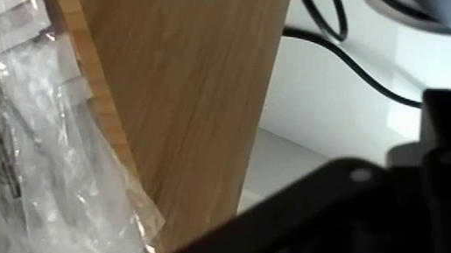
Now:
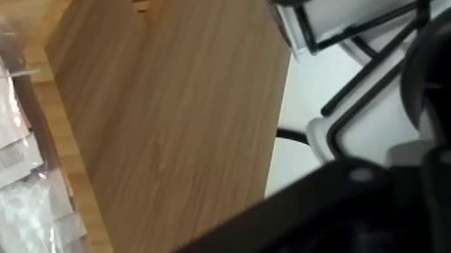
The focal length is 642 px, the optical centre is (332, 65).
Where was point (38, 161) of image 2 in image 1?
[45, 22]
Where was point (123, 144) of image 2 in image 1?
[127, 8]
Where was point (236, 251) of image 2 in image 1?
on the gripper
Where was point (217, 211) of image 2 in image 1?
[221, 87]
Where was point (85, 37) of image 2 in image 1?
out of view
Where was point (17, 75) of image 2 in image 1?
out of view
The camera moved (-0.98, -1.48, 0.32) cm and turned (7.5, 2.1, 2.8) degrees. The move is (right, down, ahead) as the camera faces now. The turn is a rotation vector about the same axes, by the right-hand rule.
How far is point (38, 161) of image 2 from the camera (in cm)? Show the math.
Match in image 1: (45, 22)
Lens distortion: small
With the camera's turn undone = (45, 22) rotated by (-7.5, -2.1, -2.8) degrees = (16, 121)
Disparity in y = 121 - 161 = -40 px
Pixels from centre = 121 - 65 = 56 px
Depth = (focal length * move down - pixels from centre * move ahead) / disparity = (642 * (-1.48) - 56 * 0.32) / (-40) = (-950.16 - 17.92) / (-40) = -968.08 / (-40) = 24.2 cm
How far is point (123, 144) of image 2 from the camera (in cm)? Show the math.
Match in image 1: (127, 8)
Lens distortion: small
With the camera's turn undone = (127, 8) rotated by (-7.5, -2.1, -2.8) degrees = (101, 103)
Disparity in y = 103 - 144 = -41 px
Pixels from centre = 103 - 65 = 38 px
Depth = (focal length * move down - pixels from centre * move ahead) / disparity = (642 * (-1.48) - 38 * 0.32) / (-41) = (-950.16 - 12.16) / (-41) = -962.32 / (-41) = 23.5 cm
